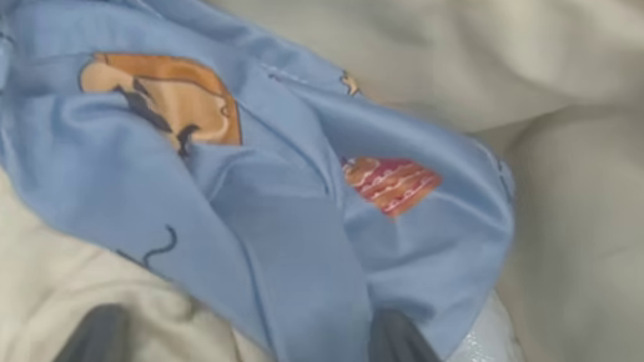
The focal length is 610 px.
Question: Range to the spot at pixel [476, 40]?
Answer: 14.4 centimeters.

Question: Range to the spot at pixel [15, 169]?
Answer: 11.0 centimeters.

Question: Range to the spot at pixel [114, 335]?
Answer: 9.0 centimeters.

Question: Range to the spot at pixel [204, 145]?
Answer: 12.8 centimeters.

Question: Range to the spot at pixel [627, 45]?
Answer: 13.0 centimeters.

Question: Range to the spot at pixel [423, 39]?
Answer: 14.9 centimeters.

